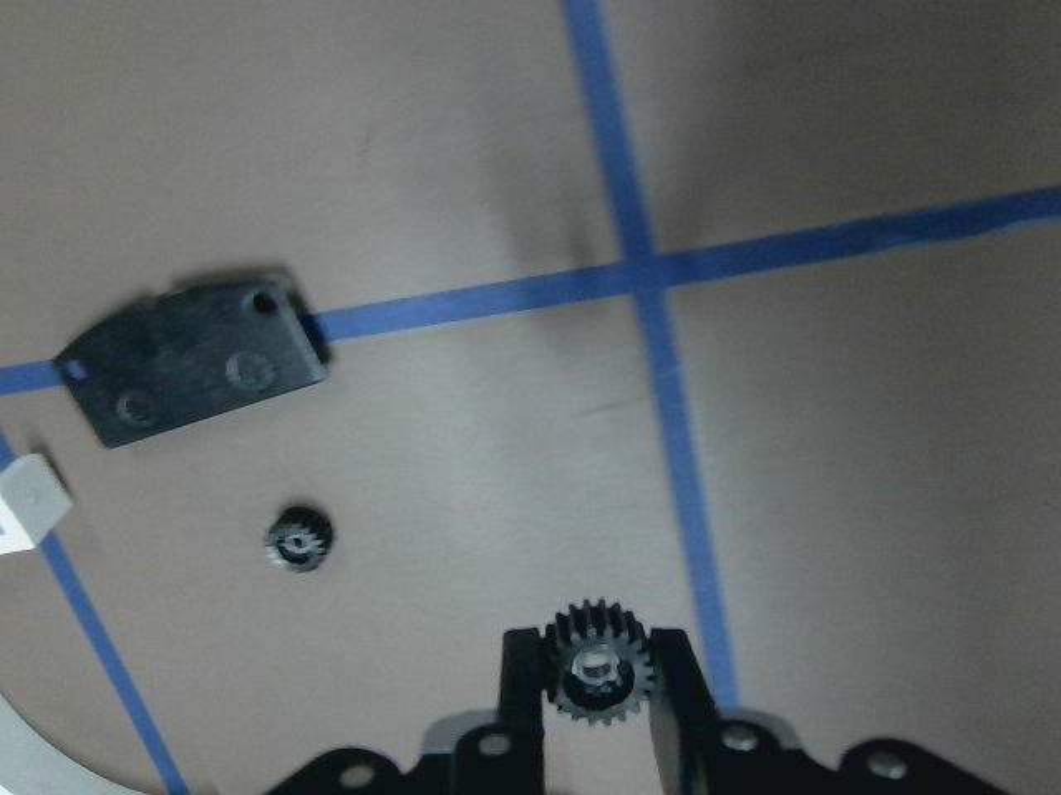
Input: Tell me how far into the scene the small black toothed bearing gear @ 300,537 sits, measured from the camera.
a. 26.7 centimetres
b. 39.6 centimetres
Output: a. 26.7 centimetres
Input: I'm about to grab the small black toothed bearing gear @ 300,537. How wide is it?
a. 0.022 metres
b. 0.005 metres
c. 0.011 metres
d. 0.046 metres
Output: a. 0.022 metres
